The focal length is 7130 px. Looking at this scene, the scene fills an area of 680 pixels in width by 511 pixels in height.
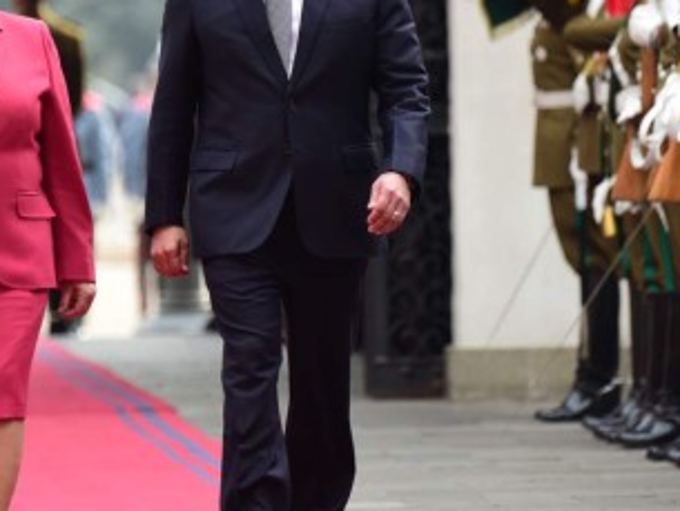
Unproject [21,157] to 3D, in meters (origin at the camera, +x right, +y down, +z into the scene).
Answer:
(-0.76, -0.23, 16.92)

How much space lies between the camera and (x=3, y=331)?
1661cm

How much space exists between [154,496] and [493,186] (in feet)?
27.4

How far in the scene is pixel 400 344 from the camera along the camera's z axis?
106 ft

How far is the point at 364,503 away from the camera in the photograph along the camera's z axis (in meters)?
23.2

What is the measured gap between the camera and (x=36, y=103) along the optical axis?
55.7 ft

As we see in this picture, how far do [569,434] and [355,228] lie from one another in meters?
10.8

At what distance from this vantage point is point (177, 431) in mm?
29377

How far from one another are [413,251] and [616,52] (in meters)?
5.66

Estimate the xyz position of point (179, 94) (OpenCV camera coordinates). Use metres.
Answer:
(-0.40, -0.40, 17.87)

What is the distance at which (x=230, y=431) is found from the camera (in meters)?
17.5

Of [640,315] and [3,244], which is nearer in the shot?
[3,244]

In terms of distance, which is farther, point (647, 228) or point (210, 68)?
point (647, 228)

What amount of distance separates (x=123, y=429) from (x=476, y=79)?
10.2 ft

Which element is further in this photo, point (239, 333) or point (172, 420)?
point (172, 420)

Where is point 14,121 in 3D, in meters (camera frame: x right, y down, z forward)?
(-0.77, -0.32, 16.87)

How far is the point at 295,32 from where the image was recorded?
17.8 meters

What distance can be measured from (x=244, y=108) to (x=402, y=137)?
16.8 inches

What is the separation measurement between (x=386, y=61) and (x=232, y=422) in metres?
1.05

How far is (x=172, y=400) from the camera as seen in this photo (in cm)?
3303

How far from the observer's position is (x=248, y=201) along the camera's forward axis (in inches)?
697
